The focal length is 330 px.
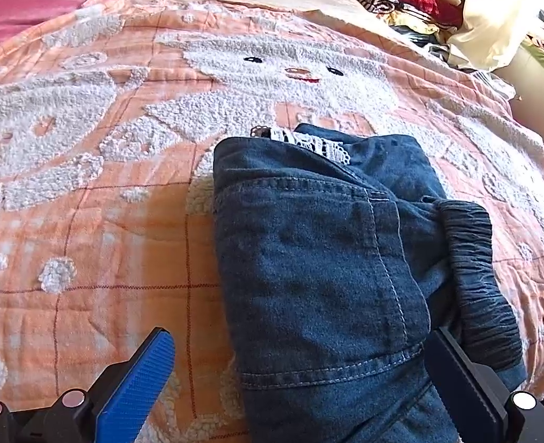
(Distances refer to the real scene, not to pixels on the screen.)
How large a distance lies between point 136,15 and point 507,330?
0.60 metres

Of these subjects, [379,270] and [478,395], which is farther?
[379,270]

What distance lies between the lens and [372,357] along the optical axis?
12.1cm

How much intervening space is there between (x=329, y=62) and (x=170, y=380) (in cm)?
44.7

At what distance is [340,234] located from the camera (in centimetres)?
15.1

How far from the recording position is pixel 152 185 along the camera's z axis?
21.1 centimetres

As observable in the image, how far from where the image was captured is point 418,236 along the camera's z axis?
0.516 ft

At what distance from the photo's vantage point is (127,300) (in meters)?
0.16

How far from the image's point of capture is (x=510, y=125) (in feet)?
1.34

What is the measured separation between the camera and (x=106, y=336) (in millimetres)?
143

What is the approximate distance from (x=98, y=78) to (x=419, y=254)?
13.27 inches

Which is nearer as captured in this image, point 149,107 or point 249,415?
point 249,415

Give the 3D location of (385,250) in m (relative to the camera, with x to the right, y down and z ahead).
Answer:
(0.055, 0.013, 0.150)

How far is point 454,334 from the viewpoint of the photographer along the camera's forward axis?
12.6 cm

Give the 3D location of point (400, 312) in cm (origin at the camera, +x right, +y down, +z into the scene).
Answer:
(5.5, 3.9, 12.9)

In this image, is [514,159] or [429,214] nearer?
[429,214]

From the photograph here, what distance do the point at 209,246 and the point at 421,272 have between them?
0.12m

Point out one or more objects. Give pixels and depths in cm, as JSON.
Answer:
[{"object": "orange-and-white snowman blanket", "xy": [60, 224], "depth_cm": 17.5}, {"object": "dark blue denim pants", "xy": [340, 289], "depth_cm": 13.5}]
